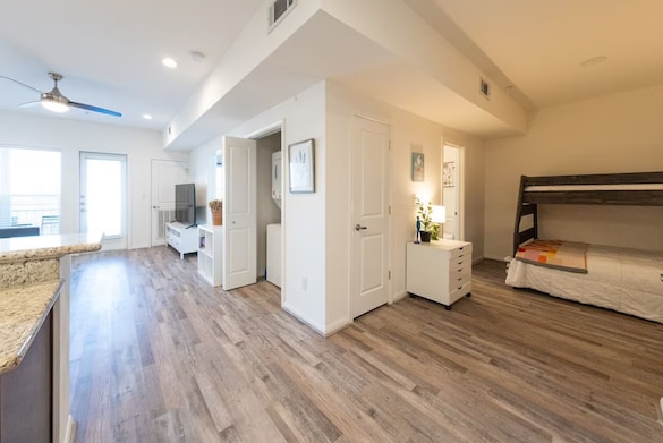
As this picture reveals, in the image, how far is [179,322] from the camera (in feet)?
8.63

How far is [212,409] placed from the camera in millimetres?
1592

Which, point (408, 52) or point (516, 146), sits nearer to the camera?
point (408, 52)

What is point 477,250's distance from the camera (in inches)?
190

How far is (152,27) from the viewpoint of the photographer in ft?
7.58

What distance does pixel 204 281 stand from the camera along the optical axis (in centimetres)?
384

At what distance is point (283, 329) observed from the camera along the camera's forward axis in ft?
8.20

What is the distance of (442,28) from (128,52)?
308cm

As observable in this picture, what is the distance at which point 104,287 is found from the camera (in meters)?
3.61

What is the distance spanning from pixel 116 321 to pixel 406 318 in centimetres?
287

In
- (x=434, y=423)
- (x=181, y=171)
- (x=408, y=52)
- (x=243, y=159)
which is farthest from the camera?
(x=181, y=171)

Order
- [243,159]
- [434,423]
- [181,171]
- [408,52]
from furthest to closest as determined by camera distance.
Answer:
[181,171] > [243,159] > [408,52] > [434,423]

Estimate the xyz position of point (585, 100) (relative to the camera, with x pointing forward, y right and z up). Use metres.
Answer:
(3.96, 3.84, 1.83)

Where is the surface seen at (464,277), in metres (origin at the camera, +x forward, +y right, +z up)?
(3.10, 1.55, -0.65)

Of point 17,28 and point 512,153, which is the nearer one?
point 17,28

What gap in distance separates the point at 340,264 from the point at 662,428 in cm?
213

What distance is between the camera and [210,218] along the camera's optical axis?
4895 millimetres

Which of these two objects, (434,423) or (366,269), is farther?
(366,269)

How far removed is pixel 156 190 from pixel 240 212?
3962 millimetres

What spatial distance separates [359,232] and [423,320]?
107 centimetres

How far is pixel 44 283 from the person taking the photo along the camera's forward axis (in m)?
0.99

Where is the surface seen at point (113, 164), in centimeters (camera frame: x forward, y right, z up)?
(578, -471, 123)

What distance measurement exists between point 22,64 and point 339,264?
13.6 ft
